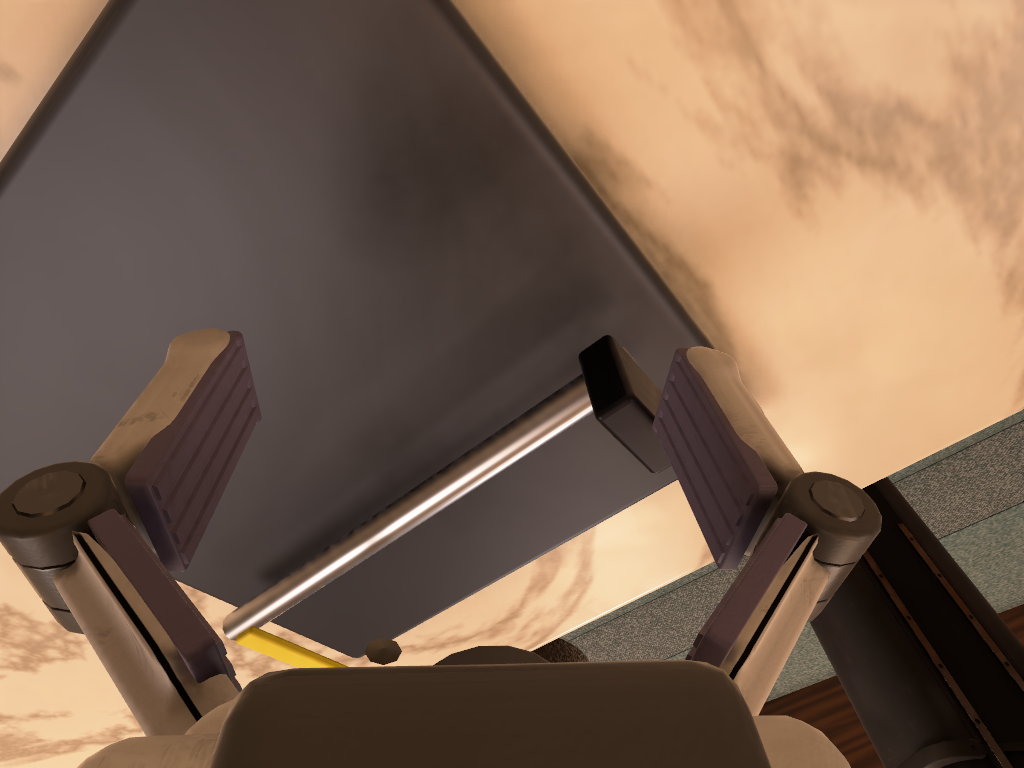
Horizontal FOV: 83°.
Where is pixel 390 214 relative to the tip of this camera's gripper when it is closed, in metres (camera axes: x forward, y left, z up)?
(0.022, 0.023, 0.046)

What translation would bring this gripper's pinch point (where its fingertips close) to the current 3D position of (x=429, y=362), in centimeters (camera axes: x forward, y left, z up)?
(5.3, 1.6, 0.6)

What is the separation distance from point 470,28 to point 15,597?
32.4cm

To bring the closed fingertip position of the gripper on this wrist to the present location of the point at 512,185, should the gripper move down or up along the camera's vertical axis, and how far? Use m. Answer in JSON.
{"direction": "up", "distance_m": 0.053}

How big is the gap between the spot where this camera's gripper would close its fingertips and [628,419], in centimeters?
4.3

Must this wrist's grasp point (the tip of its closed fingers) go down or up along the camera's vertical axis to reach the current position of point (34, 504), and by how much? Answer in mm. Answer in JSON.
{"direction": "down", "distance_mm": 18}

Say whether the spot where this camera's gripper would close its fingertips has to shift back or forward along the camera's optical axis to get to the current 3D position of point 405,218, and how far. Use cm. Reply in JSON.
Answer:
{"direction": "forward", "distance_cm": 2.3}

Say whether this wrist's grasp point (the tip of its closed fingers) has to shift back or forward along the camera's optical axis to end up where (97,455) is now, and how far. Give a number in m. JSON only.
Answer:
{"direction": "back", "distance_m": 0.044}

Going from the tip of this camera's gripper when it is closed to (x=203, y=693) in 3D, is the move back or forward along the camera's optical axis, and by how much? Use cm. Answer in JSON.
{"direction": "back", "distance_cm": 6.5}

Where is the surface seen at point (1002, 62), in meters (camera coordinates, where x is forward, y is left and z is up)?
(0.161, -0.137, 0.090)

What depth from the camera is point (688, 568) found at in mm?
299

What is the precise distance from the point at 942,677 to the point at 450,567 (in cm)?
70.3

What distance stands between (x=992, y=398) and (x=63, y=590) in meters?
0.309

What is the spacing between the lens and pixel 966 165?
17.8cm

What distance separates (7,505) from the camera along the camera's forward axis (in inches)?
3.21

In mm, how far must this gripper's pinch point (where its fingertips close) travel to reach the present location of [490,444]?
55

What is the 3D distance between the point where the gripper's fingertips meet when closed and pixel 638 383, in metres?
0.049

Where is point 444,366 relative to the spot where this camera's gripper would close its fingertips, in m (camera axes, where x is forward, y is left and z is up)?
(0.055, 0.012, 0.005)

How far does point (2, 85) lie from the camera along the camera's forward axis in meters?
0.147

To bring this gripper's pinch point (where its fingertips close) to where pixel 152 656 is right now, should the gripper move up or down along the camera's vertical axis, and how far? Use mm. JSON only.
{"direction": "down", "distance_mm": 33}
